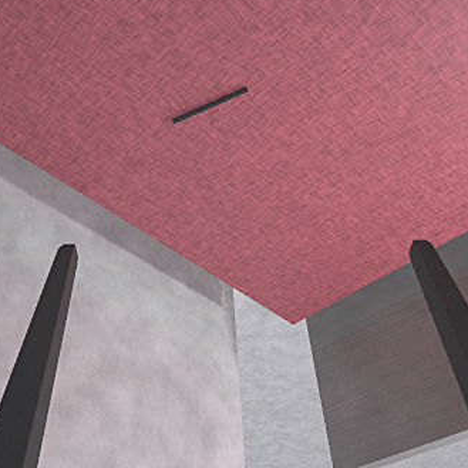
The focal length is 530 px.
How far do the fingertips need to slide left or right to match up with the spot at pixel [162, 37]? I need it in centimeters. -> left by 3.9 centimeters
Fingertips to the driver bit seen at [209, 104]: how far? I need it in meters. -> 0.432 meters
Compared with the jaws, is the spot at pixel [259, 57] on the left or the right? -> right
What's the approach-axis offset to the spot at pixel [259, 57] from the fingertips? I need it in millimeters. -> 384 millimeters
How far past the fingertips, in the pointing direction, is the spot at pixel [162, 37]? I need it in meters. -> 0.384 meters
